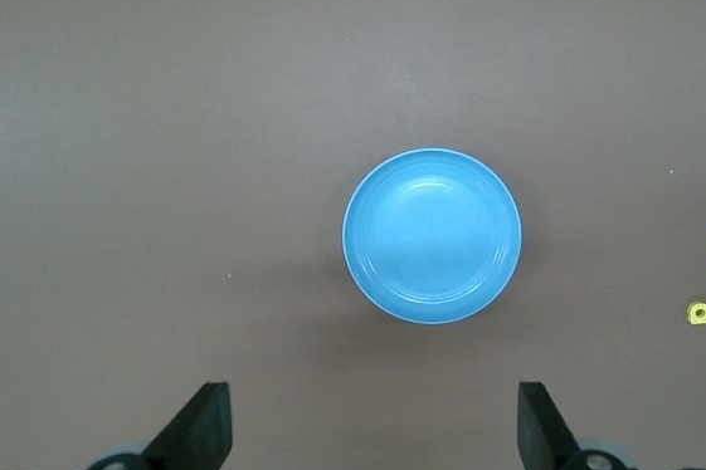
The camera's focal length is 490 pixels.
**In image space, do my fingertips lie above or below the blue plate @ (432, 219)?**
below

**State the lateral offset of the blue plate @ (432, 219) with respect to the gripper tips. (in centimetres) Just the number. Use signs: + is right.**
+3.9

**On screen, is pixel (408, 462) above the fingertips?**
no

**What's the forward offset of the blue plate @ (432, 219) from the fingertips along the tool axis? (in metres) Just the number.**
0.398

